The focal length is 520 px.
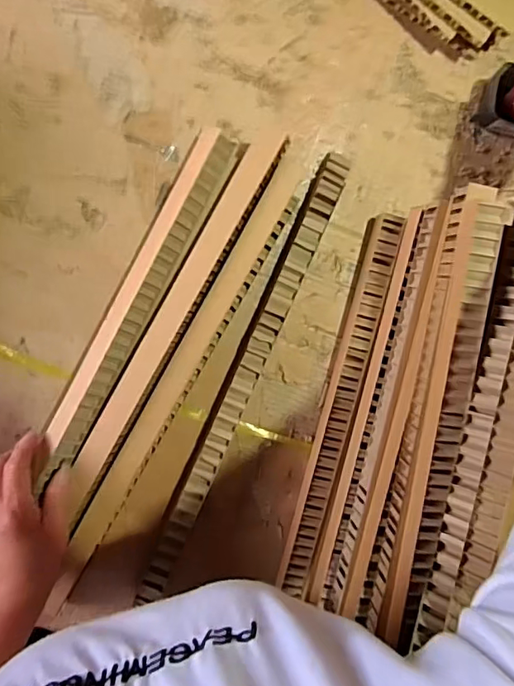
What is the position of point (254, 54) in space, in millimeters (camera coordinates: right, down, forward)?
(-3, -289, 519)

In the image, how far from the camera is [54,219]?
1.683 ft

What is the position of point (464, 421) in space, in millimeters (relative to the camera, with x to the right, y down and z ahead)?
(174, 65, 432)

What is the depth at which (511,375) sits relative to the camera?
408 mm

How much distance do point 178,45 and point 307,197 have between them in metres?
0.195

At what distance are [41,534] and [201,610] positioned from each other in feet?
0.611

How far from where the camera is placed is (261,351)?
531mm

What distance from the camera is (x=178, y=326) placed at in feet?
1.599

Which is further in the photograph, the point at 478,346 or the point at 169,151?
the point at 169,151

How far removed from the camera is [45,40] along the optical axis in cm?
49.6

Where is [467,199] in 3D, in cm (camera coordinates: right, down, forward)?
(17.4, -11.9, 42.8)

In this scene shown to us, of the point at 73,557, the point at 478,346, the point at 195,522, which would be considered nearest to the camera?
the point at 478,346

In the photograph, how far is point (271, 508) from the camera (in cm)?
57.5

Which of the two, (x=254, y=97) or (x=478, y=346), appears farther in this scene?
(x=254, y=97)

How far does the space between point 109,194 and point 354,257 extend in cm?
26.2

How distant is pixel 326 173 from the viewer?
1.715 feet

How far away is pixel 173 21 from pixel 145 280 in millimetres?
258

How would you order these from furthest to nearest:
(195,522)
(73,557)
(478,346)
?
1. (195,522)
2. (73,557)
3. (478,346)

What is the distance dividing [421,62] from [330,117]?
0.116m

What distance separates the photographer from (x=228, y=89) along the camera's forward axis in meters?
0.522

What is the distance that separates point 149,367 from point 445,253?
28.8cm

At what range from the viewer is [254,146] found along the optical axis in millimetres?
479

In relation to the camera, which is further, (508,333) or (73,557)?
(73,557)
